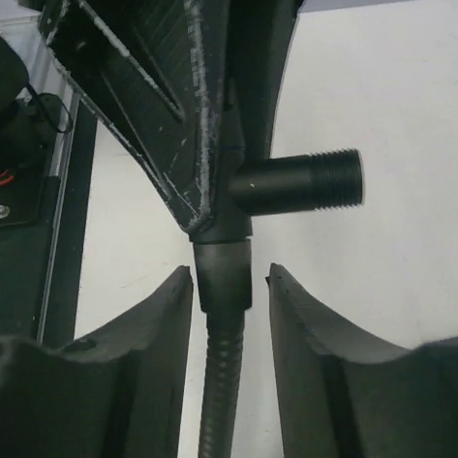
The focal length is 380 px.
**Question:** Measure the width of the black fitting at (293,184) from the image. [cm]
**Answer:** About 1.8cm

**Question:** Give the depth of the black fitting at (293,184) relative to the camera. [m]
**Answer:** About 0.125m

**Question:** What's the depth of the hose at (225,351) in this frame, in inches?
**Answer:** About 5.4in

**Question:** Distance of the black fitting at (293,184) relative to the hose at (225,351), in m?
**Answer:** About 0.064m

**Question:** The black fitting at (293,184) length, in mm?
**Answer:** About 44mm

